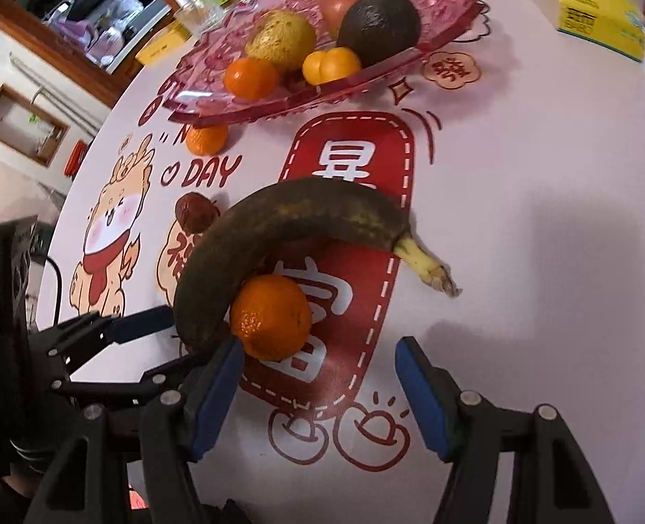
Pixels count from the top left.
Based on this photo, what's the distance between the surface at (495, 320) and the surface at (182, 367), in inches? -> Around 6.5 inches.
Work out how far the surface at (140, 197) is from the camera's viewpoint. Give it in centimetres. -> Around 27.9 centimetres.
